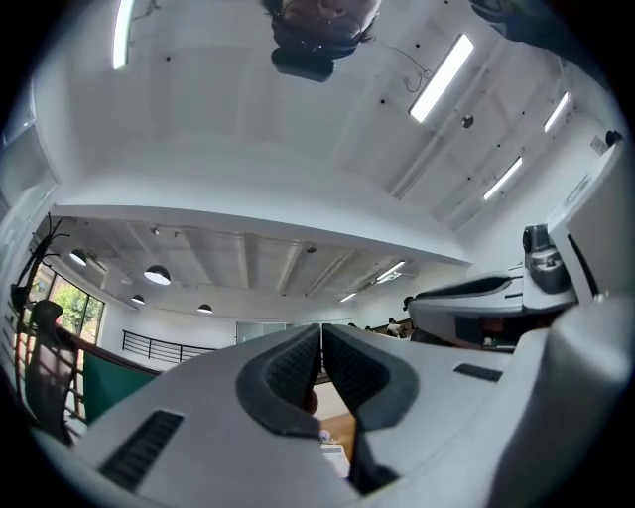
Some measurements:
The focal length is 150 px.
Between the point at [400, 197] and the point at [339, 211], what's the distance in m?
1.23 metres
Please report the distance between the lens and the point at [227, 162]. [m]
1.21 metres
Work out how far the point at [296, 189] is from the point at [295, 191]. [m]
0.04 metres
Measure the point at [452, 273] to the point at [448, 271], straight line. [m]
0.14 metres
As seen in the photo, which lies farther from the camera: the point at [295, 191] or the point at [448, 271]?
The point at [448, 271]
